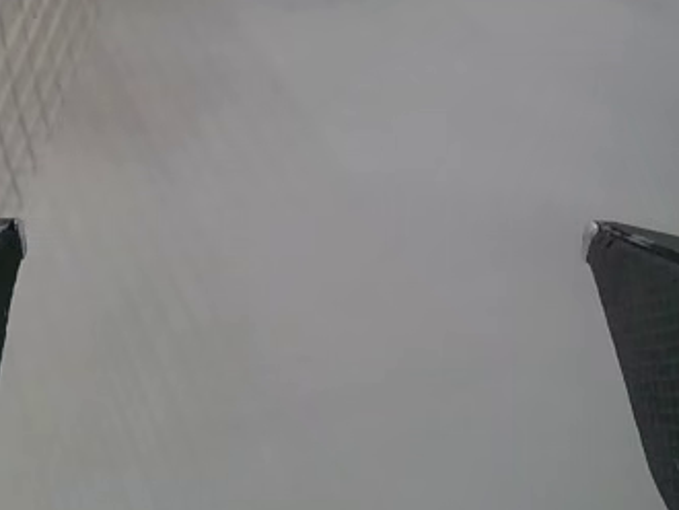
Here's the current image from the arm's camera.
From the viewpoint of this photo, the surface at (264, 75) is 0.302m away.
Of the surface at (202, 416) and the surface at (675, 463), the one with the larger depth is the surface at (202, 416).
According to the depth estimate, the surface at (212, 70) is 0.299m from the camera.
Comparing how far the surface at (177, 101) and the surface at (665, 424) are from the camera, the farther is the surface at (177, 101).
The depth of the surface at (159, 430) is 0.238m.
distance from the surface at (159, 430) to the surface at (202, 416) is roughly 0.013m
